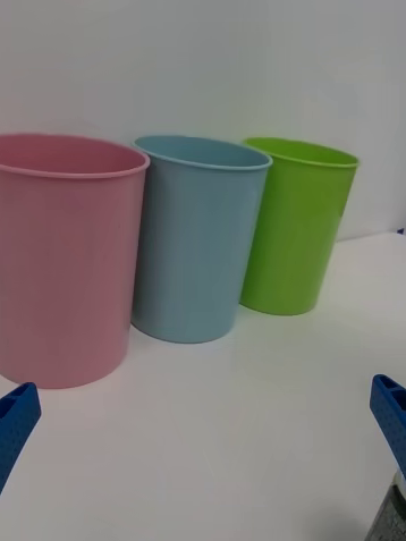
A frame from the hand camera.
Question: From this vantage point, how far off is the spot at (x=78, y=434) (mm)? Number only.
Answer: 405

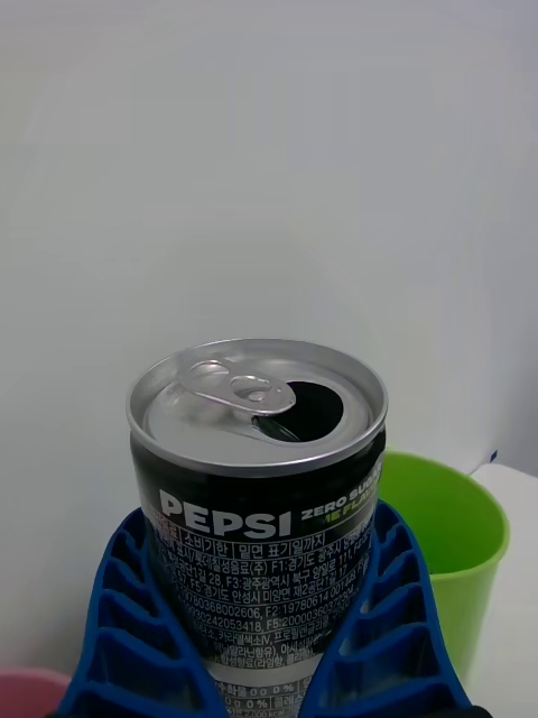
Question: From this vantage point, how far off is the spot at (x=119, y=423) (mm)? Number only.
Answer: 279

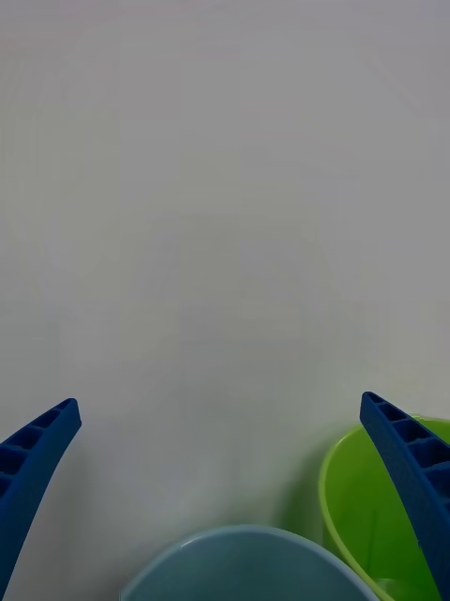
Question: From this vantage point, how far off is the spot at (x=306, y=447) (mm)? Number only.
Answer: 296

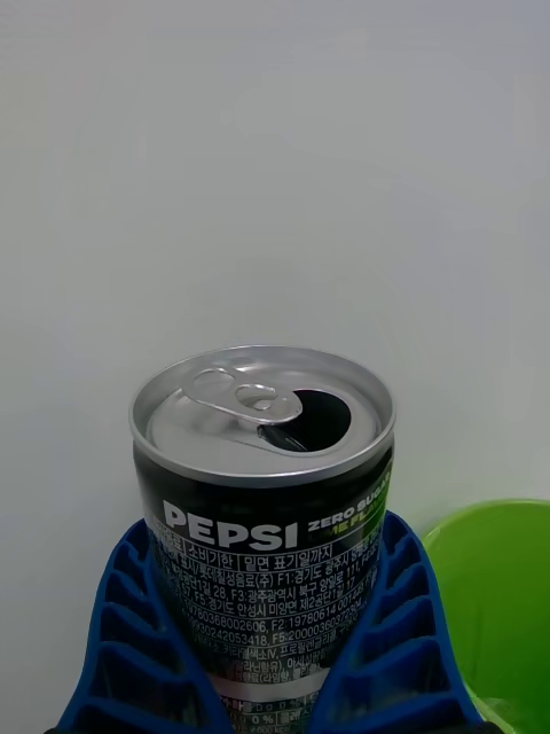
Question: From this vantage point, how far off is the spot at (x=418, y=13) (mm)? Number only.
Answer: 195

